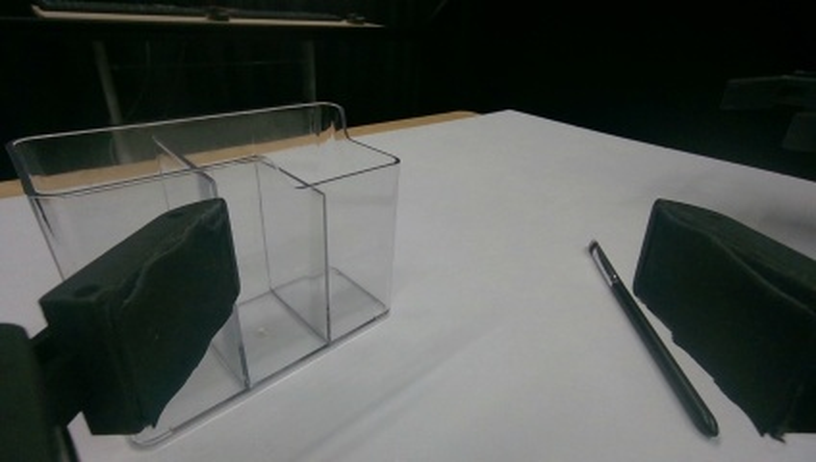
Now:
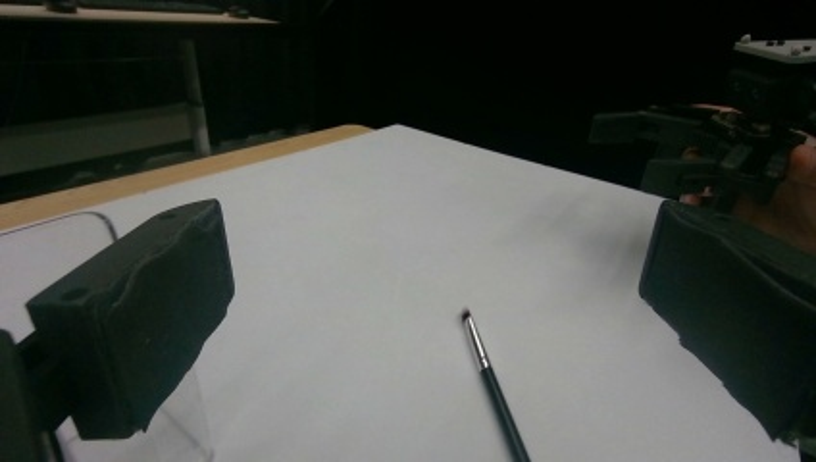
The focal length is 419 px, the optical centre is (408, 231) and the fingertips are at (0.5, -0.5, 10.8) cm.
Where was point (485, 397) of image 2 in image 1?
[617, 302]
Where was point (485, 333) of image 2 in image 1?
[612, 262]
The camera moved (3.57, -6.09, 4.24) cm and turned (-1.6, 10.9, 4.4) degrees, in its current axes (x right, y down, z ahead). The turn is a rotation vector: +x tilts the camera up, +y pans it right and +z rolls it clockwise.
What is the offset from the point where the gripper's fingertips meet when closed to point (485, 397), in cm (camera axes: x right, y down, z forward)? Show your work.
Same point in image 1: (617, 302)
Lens distortion: small
Corrected for the turn = (617, 302) rotated by (1.6, -10.9, -4.4) degrees = (528, 273)
Shift in y = 273 - 397 = -124 px
Pixels from centre = 273 - 231 = 42 px
Depth = (focal length * move down - pixels from centre * move ahead) / shift = (419 * (-6.09) - 42 * 4.24) / (-124) = (-2551.71 - 178.08) / (-124) = -2729.79 / (-124) = 22.0 cm
Right of the camera = (x - centre x) * depth / focal length = (485 - 408) * 22.0 / 419 = 4.0 cm
Down from the camera = (y - centre y) * depth / focal length = (397 - 231) * 22.0 / 419 = 8.7 cm
From the fingertips = (right, down, depth) - fingertips = (4.0, 8.7, 22.0) - (0.5, -0.5, 10.8) = (3.5, 9.2, 11.2) cm
Would the fingertips close on that exact spot? no
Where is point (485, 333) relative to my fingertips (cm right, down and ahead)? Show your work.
Same point in image 1: (612, 262)
Lens distortion: small
Corrected for the turn = (612, 262) rotated by (1.6, -10.9, -4.4) degrees = (522, 237)
Shift in y = 237 - 333 = -96 px
Pixels from centre = 237 - 231 = 6 px
Depth = (focal length * move down - pixels from centre * move ahead) / shift = (419 * (-6.09) - 6 * 4.24) / (-96) = (-2551.71 - 25.44) / (-96) = -2577.15 / (-96) = 26.8 cm
Right of the camera = (x - centre x) * depth / focal length = (485 - 408) * 26.8 / 419 = 4.9 cm
Down from the camera = (y - centre y) * depth / focal length = (333 - 231) * 26.8 / 419 = 6.5 cm
From the fingertips = (right, down, depth) - fingertips = (4.9, 6.5, 26.8) - (0.5, -0.5, 10.8) = (4.4, 7.0, 16.0) cm
Would the fingertips close on that exact spot? no
